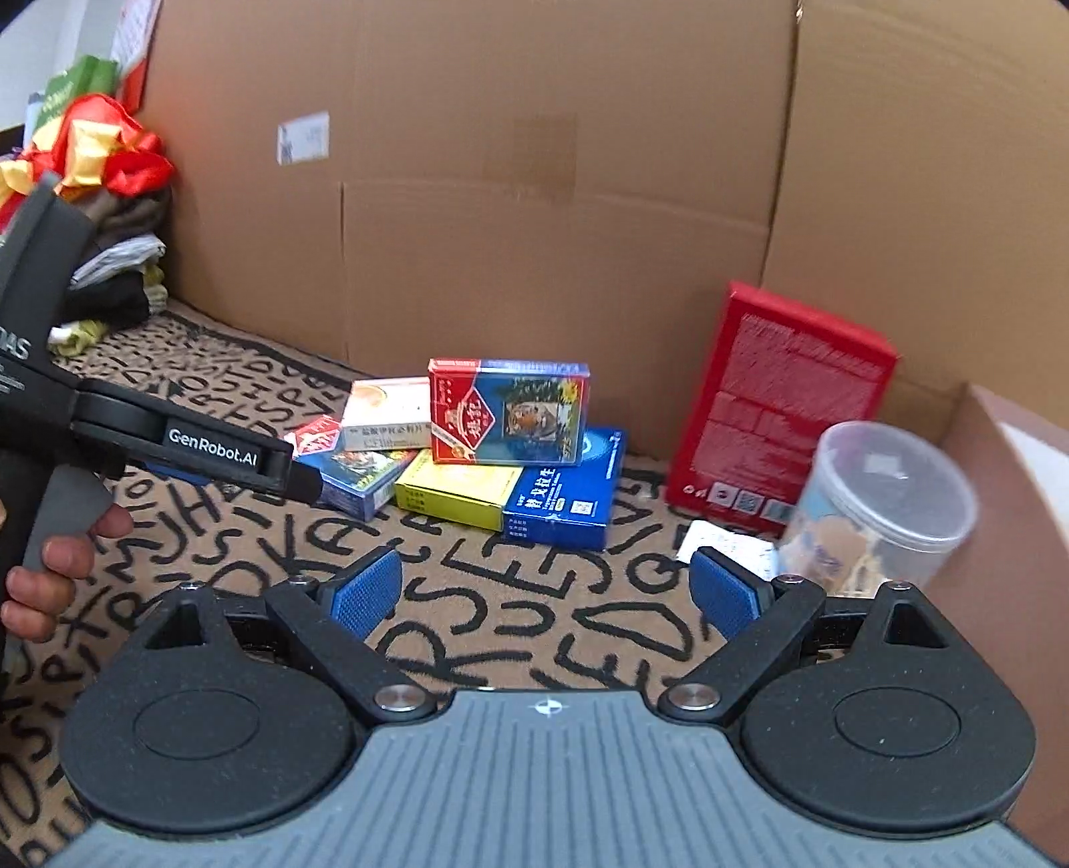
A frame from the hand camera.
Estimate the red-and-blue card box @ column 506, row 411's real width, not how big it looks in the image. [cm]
6.3 centimetres
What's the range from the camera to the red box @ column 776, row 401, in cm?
25.3 centimetres
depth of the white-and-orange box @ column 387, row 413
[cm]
30.7 centimetres
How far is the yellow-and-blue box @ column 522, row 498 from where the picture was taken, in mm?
278 millimetres
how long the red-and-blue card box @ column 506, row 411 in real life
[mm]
91 millimetres
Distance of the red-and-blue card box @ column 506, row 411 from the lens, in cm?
28.7 centimetres
